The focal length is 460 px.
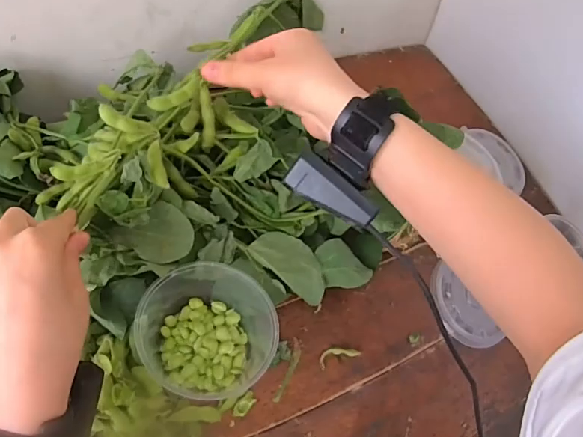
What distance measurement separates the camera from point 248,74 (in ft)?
1.15

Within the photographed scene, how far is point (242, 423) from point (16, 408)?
226 mm

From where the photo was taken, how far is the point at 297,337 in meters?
0.43

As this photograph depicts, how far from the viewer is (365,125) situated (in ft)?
0.99

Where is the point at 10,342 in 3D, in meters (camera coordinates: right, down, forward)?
(-0.150, 0.069, 0.208)

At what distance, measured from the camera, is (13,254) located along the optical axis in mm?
219

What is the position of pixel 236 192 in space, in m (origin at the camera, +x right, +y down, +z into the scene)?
(-0.051, -0.024, 0.428)

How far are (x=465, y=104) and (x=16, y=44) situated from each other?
64.0cm

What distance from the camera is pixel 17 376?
205 mm

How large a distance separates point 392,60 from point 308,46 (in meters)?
0.41

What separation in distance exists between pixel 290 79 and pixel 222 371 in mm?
255

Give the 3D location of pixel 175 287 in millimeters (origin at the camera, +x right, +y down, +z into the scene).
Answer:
(-108, 65, 418)

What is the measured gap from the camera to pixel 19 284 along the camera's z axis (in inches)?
8.45

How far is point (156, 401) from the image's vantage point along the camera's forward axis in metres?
0.35

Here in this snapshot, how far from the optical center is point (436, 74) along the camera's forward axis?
71.3 centimetres

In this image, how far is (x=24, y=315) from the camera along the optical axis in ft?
0.70
